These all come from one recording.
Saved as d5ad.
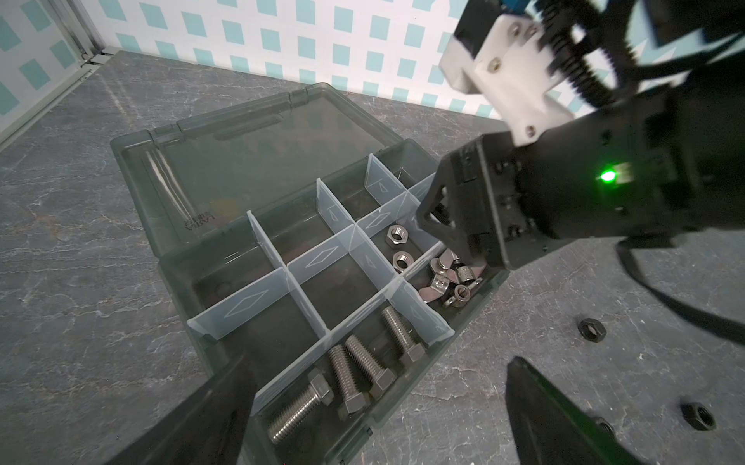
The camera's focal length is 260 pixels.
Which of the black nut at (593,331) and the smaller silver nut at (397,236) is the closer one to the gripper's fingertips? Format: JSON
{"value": "smaller silver nut"}
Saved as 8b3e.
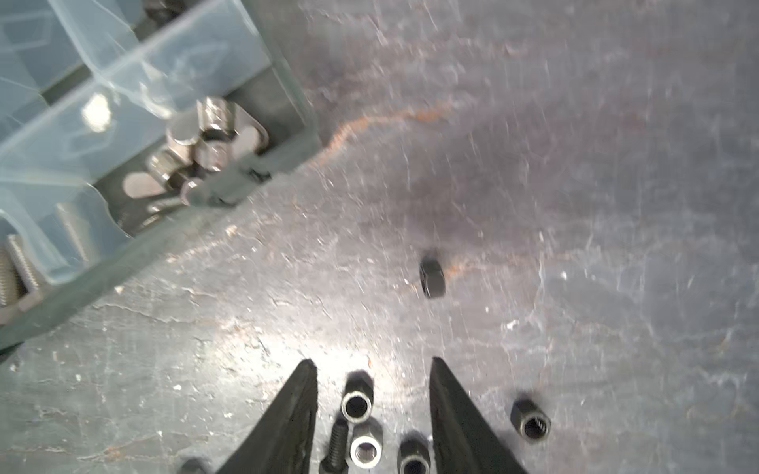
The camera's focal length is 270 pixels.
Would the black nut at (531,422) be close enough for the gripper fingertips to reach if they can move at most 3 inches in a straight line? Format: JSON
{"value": false}
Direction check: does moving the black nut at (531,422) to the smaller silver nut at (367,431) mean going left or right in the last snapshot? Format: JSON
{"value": "left"}
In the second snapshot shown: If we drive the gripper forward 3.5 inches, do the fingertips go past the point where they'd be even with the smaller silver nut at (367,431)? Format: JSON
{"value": true}
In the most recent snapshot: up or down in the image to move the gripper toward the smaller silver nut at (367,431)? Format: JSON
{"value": "down"}
